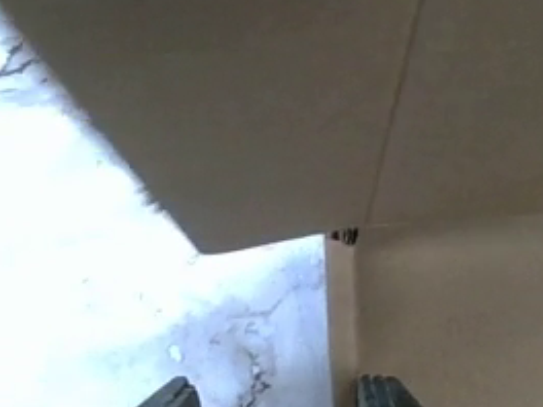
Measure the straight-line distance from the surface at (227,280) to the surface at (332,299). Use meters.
0.028
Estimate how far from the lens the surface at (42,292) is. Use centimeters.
20.4
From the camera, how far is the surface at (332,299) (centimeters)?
19.8
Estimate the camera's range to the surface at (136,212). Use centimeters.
20.7
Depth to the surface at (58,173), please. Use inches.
8.2
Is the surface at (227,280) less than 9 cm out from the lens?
No.
